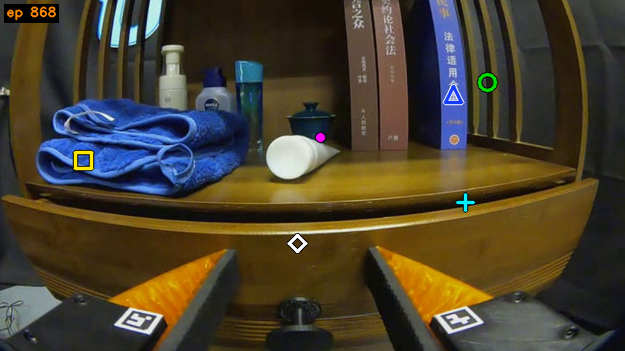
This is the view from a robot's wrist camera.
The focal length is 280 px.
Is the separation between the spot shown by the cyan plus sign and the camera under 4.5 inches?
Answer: No
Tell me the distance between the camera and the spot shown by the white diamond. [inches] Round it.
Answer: 6
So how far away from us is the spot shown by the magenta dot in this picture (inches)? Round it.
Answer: 16
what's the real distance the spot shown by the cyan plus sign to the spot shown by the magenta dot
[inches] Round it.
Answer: 10
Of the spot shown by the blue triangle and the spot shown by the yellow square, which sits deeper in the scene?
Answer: spot shown by the blue triangle
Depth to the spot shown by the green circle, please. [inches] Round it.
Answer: 12
